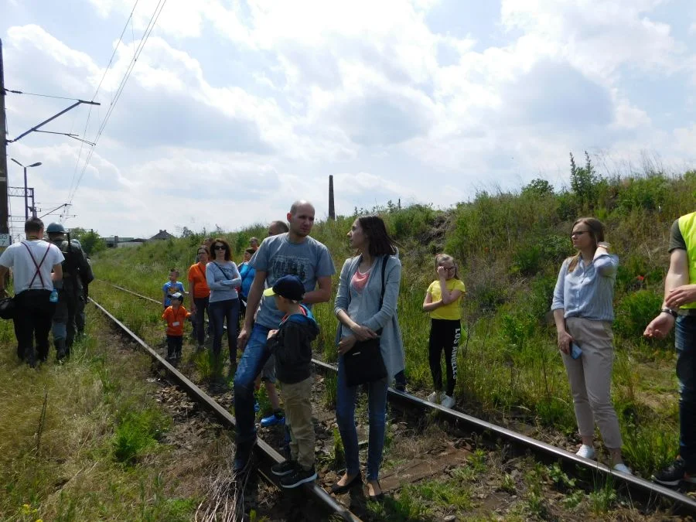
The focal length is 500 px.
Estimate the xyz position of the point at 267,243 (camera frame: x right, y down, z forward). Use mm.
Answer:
(-679, -144, 4242)

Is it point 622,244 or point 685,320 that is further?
point 622,244

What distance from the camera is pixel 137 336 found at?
1060cm

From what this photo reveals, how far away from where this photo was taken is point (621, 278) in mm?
7891

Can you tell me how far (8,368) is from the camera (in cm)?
623

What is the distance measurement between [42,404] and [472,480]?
409 centimetres

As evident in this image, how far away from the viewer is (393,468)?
4.18 metres

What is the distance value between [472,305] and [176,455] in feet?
20.2

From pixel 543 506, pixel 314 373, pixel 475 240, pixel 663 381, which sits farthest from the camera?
pixel 475 240

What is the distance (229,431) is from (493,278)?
621 centimetres

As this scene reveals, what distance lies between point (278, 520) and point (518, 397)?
10.1 feet

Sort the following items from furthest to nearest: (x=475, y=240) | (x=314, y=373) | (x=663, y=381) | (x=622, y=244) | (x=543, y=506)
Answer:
(x=475, y=240) > (x=622, y=244) > (x=314, y=373) > (x=663, y=381) > (x=543, y=506)

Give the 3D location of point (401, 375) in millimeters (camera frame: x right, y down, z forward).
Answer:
(643, 1370, 5988)

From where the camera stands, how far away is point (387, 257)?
370 centimetres

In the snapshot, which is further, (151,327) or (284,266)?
(151,327)

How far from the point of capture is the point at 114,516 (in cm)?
323

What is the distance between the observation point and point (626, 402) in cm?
491

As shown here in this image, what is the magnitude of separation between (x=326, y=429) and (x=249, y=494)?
4.42ft

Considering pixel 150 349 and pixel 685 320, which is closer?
pixel 685 320

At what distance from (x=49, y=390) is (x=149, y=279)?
63.0ft

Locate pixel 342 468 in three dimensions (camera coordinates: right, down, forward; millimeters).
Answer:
(-49, 1741, 4203)

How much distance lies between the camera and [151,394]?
640 centimetres

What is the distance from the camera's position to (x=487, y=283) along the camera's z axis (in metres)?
9.48
